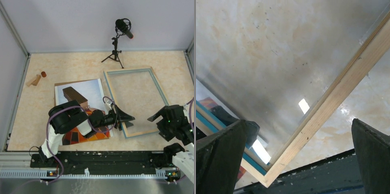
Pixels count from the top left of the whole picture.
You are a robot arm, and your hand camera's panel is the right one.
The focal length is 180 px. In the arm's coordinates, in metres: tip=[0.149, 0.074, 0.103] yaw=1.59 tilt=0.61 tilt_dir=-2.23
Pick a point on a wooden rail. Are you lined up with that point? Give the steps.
Wooden rail: pixel (359, 68)
Spot straight below the gripper: (336, 82)
Gap right in the picture ≈ 0.034 m
Gap up in the picture ≈ 0.039 m
Picture right, in the arm's axes = (cos(yaw), sin(yaw)) = (cos(1.59), sin(1.59)) = (-0.019, 1.000)
Picture up, in the arm's axes = (-sin(yaw), cos(yaw)) = (-1.000, -0.019)
Move = gap right * picture right + gap up * picture up = 0.034 * (-0.019, 1.000) + 0.039 * (-1.000, -0.019) = (-0.040, 0.033) m
Target = tip + move = (0.149, 0.074) + (-0.040, 0.033) = (0.109, 0.107) m
Length of the move = sqrt((-0.040)^2 + 0.033^2) = 0.052 m
Lined up (within 0.02 m)? 0.052 >= 0.02, so no
